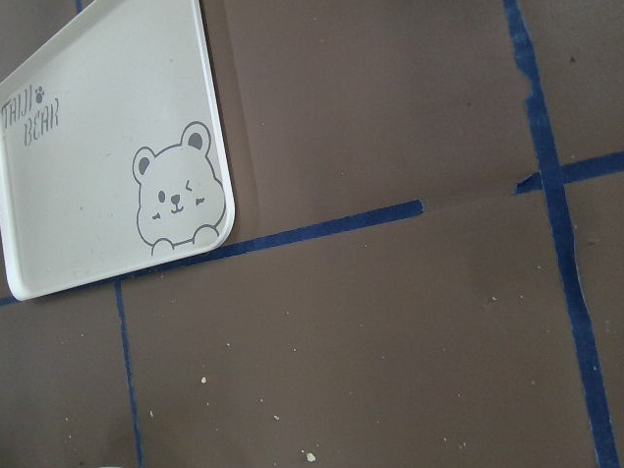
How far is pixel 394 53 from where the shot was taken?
0.945ft

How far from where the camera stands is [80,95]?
1.580 ft

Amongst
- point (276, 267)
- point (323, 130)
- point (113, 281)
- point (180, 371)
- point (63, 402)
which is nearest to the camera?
point (323, 130)

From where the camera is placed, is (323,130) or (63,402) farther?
(63,402)

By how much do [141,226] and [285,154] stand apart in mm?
176

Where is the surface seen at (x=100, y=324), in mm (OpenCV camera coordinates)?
(-220, 95, 473)

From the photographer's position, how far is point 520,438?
0.830ft

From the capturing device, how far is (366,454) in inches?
12.07

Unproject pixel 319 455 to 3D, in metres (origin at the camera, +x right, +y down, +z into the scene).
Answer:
(0.006, 0.159, 0.327)

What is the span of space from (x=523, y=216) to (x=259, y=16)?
0.24 metres

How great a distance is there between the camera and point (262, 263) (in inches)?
13.86

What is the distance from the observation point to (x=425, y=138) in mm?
278

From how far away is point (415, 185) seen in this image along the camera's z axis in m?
0.28

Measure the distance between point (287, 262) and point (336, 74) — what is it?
138 millimetres

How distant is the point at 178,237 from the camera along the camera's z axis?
40.2cm

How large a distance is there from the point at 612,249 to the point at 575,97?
80 millimetres

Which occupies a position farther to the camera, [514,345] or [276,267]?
[276,267]

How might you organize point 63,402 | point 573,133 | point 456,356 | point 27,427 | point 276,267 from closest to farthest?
1. point 573,133
2. point 456,356
3. point 276,267
4. point 63,402
5. point 27,427

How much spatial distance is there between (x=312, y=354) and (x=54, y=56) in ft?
1.46

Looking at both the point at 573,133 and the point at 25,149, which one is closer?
the point at 573,133

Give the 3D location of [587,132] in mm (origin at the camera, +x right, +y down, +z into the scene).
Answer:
(141, -52, 232)

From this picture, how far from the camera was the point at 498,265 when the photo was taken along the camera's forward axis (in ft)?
0.84

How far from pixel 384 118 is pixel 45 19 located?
1.484ft
